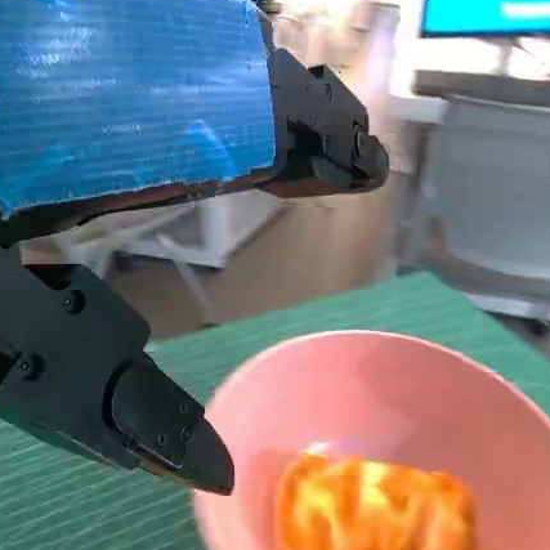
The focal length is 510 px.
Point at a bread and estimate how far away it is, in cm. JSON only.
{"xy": [375, 513], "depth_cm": 27.6}
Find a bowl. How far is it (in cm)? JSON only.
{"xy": [469, 389], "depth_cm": 32.4}
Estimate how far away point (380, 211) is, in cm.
238.5
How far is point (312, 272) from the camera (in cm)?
191.6
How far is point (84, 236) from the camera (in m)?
1.183
